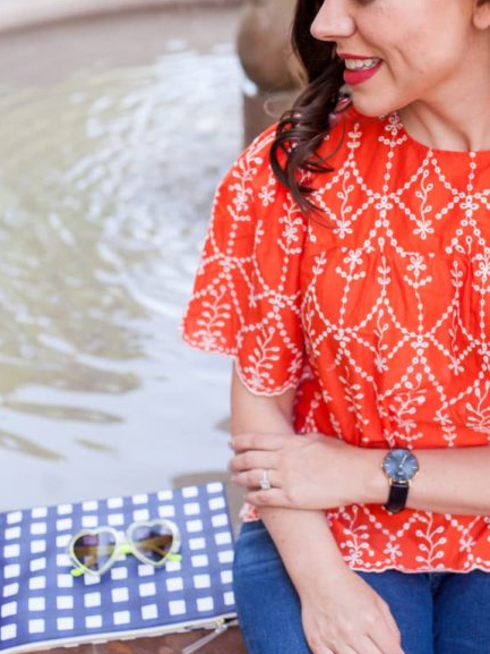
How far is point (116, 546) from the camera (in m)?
2.16
